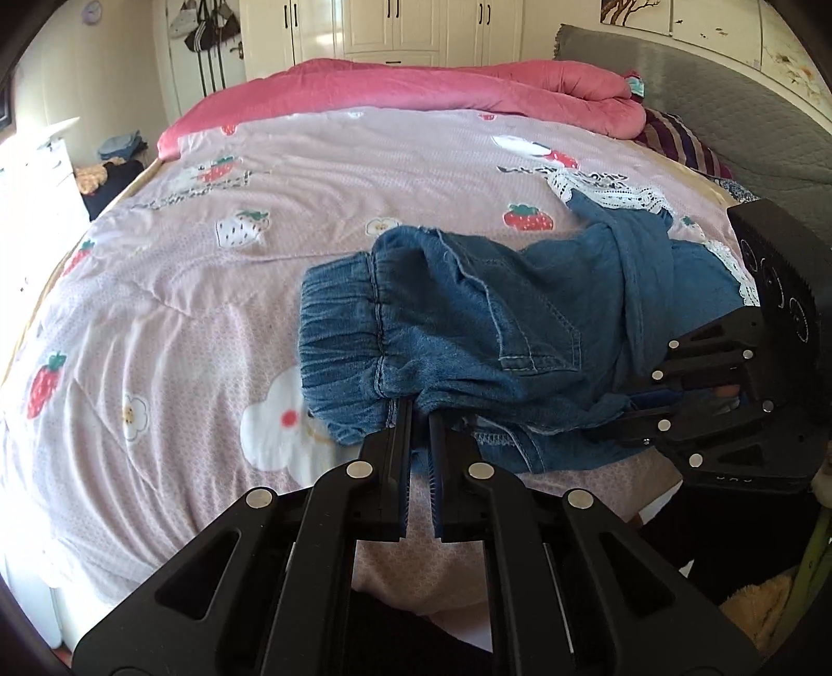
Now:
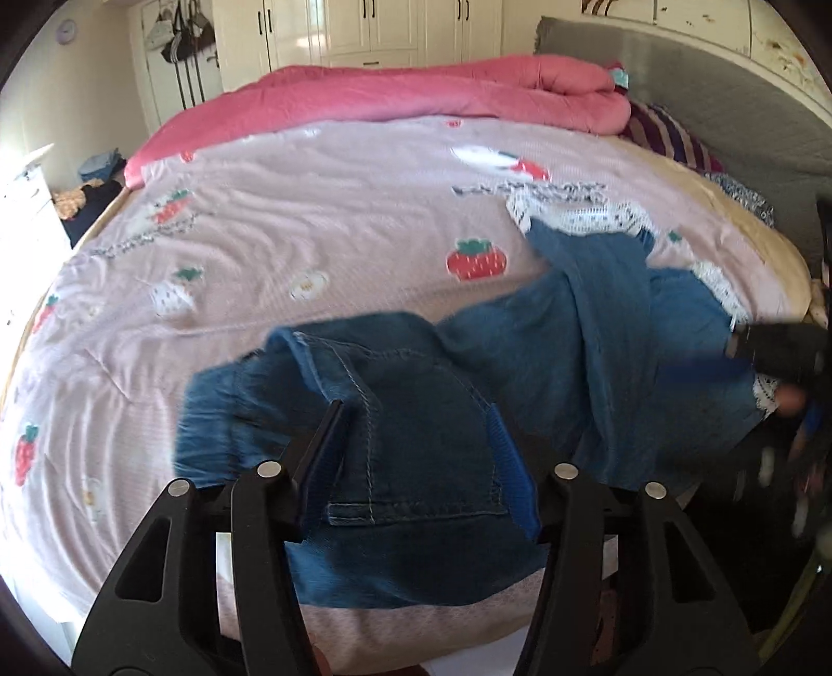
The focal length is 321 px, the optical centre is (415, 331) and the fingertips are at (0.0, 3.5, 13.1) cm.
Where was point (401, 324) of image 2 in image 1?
[490, 245]
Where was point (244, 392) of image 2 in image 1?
[377, 277]
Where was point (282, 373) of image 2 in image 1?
[410, 261]
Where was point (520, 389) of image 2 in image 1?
[588, 303]
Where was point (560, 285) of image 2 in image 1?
[607, 235]
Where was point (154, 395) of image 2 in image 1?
[224, 310]
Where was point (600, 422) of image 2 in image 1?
[634, 345]
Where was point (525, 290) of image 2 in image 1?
[581, 234]
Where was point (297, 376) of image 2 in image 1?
[424, 265]
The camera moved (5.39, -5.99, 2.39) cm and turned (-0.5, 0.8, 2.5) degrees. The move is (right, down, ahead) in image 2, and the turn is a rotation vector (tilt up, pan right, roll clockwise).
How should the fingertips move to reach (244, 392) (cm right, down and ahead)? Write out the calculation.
Match in image 1: (377, 277)
Lens distortion: too large to triangulate
Estimated depth ~ 12.8 cm
Right of the camera ~ -7.7 cm
Down from the camera ~ 2.7 cm
Offset = (right, down, depth) - fingertips = (-7.7, 2.7, 12.8) - (0.0, 3.5, 13.1) = (-7.7, -0.8, -0.3) cm
Between the fingers? no
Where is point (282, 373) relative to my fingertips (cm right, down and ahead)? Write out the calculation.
Match in image 1: (410, 261)
Lens distortion: small
Without the rotation = (410, 261) rotated by (0.5, -0.8, -2.5) degrees = (402, 258)
Shift in x = 402 - 282 = 120 px
Pixels from centre = 402 - 415 = -13 px
Depth = (focal length * move right - pixels from centre * move ahead) / shift = (321 * 5.39 - (-13) * 2.39) / 120 = (1730.19 - (-31.07)) / 120 = 1761.26 / 120 = 14.7 cm
Right of the camera ~ -6.5 cm
Down from the camera ~ 2.0 cm
Offset = (right, down, depth) - fingertips = (-6.5, 2.0, 14.7) - (0.0, 3.5, 13.1) = (-6.5, -1.5, 1.6) cm
Between the fingers? no
